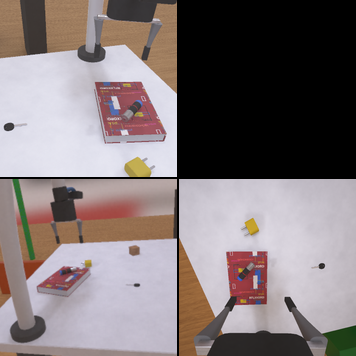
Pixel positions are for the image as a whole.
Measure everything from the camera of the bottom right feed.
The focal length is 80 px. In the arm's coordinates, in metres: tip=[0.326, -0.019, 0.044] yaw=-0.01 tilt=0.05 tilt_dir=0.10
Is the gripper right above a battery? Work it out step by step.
Battery: pixel (246, 271)
Going straight down, the gripper lands at: (258, 276)
Error right in the image ≈ -0.038 m
Error up in the image ≈ 0.023 m
Image right, in the arm's axes = (cos(yaw), sin(yaw)) = (cos(-0.01), sin(-0.01)) = (1.000, -0.010)
Image up, in the arm's axes = (-sin(yaw), cos(yaw)) = (0.010, 1.000)
Move = error right × image right + error up × image up = -0.038 × (1.000, -0.010) + 0.023 × (0.010, 1.000) = (-0.038, 0.023) m
New position = tip + move = (0.326, -0.019) + (-0.038, 0.023) = (0.288, 0.004) m
Distance to move = √((-0.038)² + 0.023²) = 0.044 m
Lined up (within 0.02 m)? 0.044 ≥ 0.02, so no
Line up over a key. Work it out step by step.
Key: pixel (320, 266)
Going straight down, the gripper lands at: (258, 276)
Error right in the image ≈ 0.213 m
Error up in the image ≈ 0.029 m
Image right, in the arm's axes = (cos(yaw), sin(yaw)) = (cos(-0.01), sin(-0.01)) = (1.000, -0.010)
Image up, in the arm's axes = (-sin(yaw), cos(yaw)) = (0.010, 1.000)
Move = error right × image right + error up × image up = 0.213 × (1.000, -0.010) + 0.029 × (0.010, 1.000) = (0.213, 0.027) m
New position = tip + move = (0.326, -0.019) + (0.213, 0.027) = (0.539, 0.008) m
Distance to move = √(0.213² + 0.027²) = 0.215 m
Lined up before moving (within 0.02 m)? 0.215 ≥ 0.02, so no
